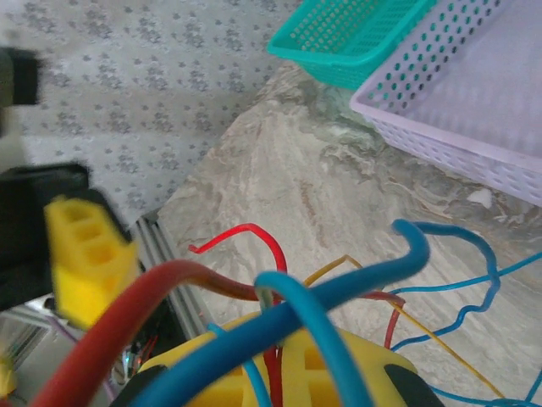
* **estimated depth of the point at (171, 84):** 27 in
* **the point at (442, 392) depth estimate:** 10 in
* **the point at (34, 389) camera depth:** 25 in
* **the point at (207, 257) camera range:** 20 in
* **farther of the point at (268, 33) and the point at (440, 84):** the point at (268, 33)
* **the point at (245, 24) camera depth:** 28 in
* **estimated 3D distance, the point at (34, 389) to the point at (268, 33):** 34 in
